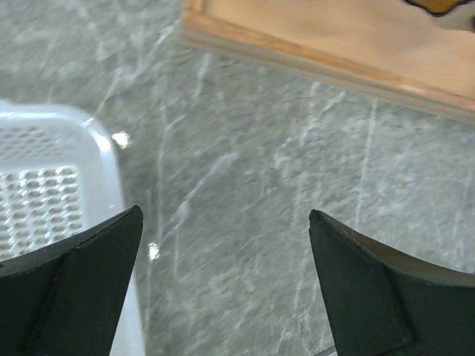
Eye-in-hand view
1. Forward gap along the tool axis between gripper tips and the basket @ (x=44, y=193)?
9.1 cm along the approach axis.
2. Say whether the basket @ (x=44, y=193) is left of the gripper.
Yes
